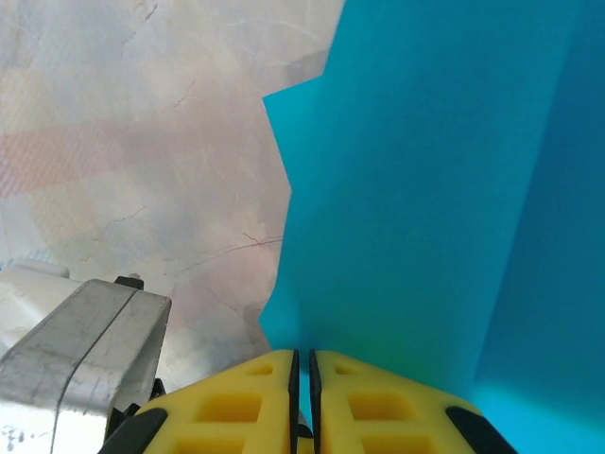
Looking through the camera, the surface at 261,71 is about 3.8 inches away.
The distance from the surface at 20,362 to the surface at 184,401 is 1.3 inches.
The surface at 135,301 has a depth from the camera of 3.8 inches.
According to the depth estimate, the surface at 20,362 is 2.7 inches from the camera.
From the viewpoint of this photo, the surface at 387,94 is 3.0 inches away.
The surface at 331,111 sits 3.3 inches from the camera.
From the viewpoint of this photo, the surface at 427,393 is 2.6 inches away.
